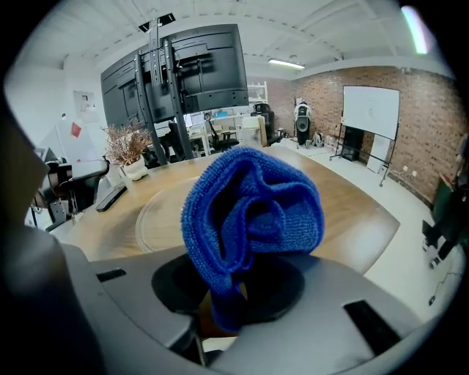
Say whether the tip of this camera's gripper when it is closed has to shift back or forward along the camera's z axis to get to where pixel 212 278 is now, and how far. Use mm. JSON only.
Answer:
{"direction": "back", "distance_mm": 48}

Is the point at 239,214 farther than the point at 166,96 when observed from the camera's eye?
No

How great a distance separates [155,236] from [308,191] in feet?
0.770

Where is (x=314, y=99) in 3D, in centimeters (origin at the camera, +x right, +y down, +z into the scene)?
(246.8, -265.4, 235.9)

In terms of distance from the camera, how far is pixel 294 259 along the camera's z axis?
0.199ft

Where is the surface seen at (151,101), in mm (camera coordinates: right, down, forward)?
(-541, -566, 522)

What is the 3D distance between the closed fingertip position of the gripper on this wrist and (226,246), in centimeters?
4.0

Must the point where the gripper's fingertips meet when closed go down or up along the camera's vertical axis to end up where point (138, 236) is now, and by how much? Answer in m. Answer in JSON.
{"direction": "down", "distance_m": 0.046}

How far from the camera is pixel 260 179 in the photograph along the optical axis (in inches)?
2.67

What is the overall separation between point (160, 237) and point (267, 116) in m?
2.335

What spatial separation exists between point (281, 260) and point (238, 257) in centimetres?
2.9

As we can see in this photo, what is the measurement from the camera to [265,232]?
0.235 ft

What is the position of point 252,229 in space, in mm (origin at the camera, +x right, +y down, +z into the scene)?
(13, 30, 73)

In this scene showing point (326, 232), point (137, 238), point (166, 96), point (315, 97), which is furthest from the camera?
point (315, 97)

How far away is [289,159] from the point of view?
1.270ft

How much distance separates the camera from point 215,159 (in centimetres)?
49.2

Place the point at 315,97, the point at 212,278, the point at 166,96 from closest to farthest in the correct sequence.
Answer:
the point at 212,278 → the point at 166,96 → the point at 315,97

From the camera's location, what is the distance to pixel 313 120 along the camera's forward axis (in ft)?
8.958

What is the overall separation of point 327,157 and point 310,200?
309.0 cm

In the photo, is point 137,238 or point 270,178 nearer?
point 270,178

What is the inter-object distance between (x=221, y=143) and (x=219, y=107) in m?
1.645

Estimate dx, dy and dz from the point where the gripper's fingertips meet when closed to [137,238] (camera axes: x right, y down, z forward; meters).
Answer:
(-0.181, 0.050, 0.058)

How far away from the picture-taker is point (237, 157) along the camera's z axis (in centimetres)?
6.7

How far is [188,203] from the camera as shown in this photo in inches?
2.43

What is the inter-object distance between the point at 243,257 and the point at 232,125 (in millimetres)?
3387

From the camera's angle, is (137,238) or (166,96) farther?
(166,96)

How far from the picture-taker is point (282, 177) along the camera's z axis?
7.1 centimetres
